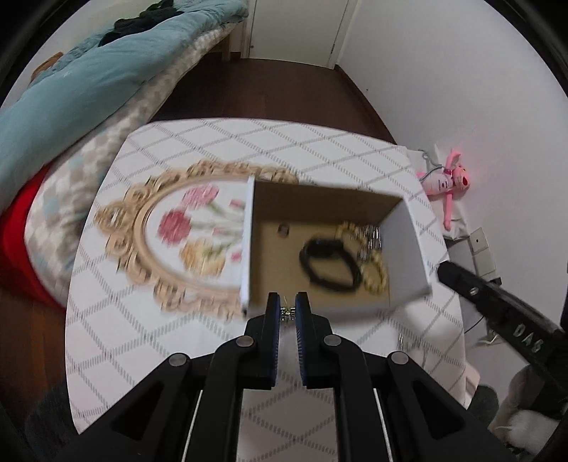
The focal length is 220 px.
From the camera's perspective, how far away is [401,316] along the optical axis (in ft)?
0.77

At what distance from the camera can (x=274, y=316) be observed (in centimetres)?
9.6

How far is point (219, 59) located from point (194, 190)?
210.5 cm

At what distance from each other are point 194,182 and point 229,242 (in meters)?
0.10

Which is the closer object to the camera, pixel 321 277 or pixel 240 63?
pixel 321 277

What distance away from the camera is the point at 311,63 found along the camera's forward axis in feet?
5.32

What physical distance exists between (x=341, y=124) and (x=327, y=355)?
136.9 cm

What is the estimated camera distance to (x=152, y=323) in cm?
18.3

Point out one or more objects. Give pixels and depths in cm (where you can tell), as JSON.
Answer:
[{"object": "checked tablecloth", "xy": [248, 142], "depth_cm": 31.6}, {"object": "bed", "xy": [71, 88]}, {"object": "gold chain", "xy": [373, 263]}, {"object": "open white cardboard box", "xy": [404, 245], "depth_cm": 22.3}, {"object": "black band", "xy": [328, 263]}]

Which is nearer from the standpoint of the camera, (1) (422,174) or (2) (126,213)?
(2) (126,213)

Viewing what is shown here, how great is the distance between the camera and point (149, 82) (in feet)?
1.22

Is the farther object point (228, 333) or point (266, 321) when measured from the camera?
point (228, 333)

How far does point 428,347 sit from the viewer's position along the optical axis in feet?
0.72

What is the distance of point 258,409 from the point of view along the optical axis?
166 millimetres

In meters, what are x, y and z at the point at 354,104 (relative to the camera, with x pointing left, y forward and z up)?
(-0.514, 1.347, 1.030)

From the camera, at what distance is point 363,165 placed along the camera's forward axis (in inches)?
13.38

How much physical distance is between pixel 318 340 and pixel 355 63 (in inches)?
81.31

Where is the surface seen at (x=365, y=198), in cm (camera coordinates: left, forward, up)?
(-8.8, 22.6, 4.7)
